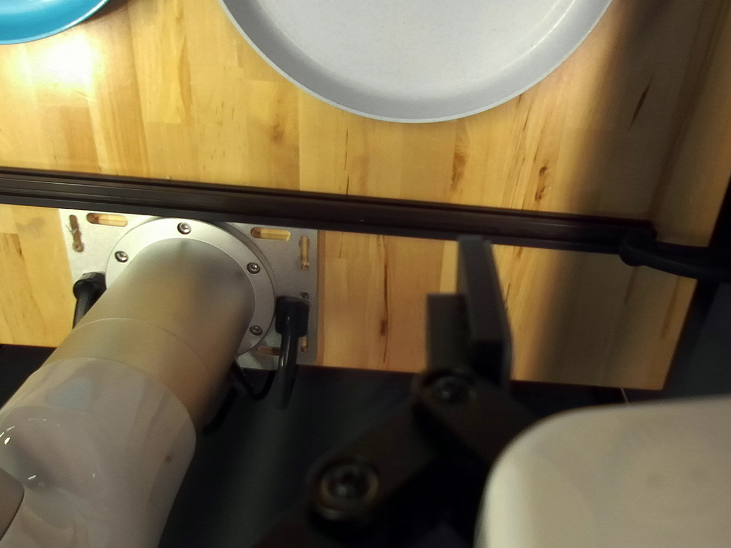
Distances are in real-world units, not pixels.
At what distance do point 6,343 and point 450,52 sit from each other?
425 millimetres

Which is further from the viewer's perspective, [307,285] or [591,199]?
[307,285]

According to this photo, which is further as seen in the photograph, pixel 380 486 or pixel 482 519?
pixel 380 486

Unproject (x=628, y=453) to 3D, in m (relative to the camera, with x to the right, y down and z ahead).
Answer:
(0.029, 0.020, 0.071)

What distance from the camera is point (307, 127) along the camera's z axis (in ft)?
1.443

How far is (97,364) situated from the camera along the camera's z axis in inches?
13.55

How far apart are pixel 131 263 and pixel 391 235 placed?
179 mm

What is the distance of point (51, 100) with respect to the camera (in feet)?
1.469

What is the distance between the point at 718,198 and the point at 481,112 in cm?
17.7

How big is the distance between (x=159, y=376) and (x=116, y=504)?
0.245ft

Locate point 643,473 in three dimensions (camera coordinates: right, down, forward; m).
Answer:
(0.030, 0.022, 0.069)

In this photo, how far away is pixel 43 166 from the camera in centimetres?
47.2

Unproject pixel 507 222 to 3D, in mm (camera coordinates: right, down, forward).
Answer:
(100, -36, 450)

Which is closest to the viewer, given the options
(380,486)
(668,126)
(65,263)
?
(380,486)

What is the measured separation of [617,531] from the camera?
64 millimetres

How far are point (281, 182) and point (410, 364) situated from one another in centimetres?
18.0

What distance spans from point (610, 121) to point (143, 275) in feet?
1.039

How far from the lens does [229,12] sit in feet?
1.261

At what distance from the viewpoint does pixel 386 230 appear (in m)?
0.452

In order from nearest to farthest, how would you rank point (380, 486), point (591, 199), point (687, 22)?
1. point (380, 486)
2. point (687, 22)
3. point (591, 199)

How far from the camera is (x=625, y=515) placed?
2.56 inches

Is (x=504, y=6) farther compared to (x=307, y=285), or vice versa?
(x=307, y=285)

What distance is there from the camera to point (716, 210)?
43.7cm
